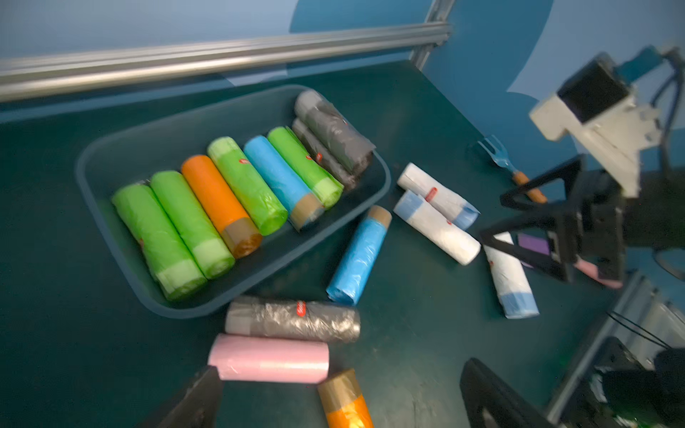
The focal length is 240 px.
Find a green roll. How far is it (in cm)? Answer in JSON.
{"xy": [215, 259], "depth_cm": 28.4}
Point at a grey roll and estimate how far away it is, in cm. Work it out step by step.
Pixel: (298, 320)
Edges: (226, 314), (360, 325)
Size in pixels = sqrt((360 - 226)**2 + (325 - 314)**2) = 134 px
Actual size ~ 15.0 cm
Depth = focal length * actual size / size in pixels = 240 * 15.0 / 134 = 26.9 cm
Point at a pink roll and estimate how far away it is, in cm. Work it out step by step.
Pixel: (246, 358)
Edges: (209, 356), (328, 365)
Size in pixels = sqrt((328 - 209)**2 + (365 - 356)**2) = 119 px
Actual size ~ 12.5 cm
Depth = focal length * actual size / size in pixels = 240 * 12.5 / 119 = 25.2 cm
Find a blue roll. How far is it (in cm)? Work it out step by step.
Pixel: (346, 289)
Edges: (347, 249), (373, 262)
Size in pixels = sqrt((373 - 347)**2 + (262 - 249)**2) = 29 px
Actual size ~ 4.0 cm
Depth = focal length * actual size / size in pixels = 240 * 4.0 / 29 = 33.1 cm
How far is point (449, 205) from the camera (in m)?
0.412
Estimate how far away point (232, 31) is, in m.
0.411
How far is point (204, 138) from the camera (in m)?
0.357
